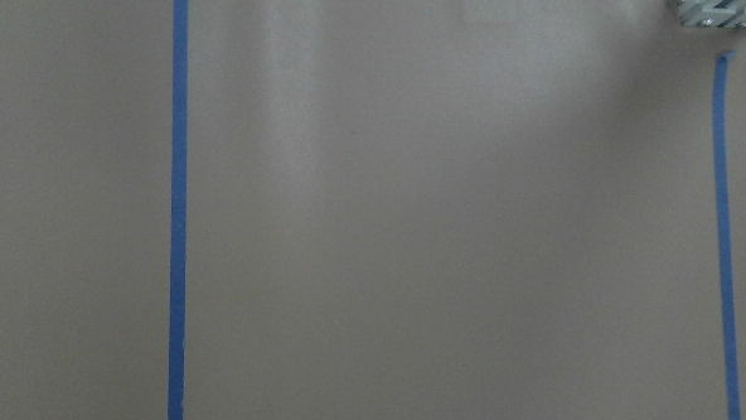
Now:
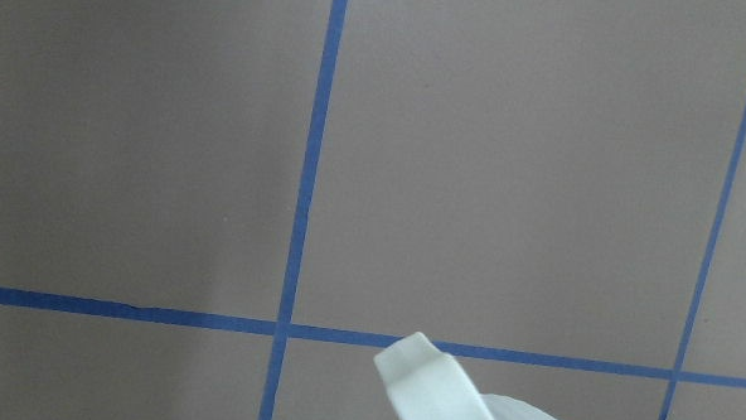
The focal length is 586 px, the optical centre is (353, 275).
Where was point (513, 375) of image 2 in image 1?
out of view
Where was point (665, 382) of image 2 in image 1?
out of view
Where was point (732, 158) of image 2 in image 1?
out of view
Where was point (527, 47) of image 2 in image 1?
out of view
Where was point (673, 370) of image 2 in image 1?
out of view
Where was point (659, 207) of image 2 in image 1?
out of view
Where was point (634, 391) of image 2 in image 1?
out of view
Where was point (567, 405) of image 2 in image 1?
out of view
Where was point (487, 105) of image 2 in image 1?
out of view
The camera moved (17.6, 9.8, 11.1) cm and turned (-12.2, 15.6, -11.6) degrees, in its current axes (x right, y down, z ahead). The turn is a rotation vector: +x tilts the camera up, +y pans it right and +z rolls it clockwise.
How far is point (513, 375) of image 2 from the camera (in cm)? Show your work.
In image 1: out of view, so can't triangulate
Estimated depth ≈ 48.4 cm
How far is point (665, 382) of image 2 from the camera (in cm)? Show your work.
In image 1: out of view, so can't triangulate
Estimated depth ≈ 55.1 cm
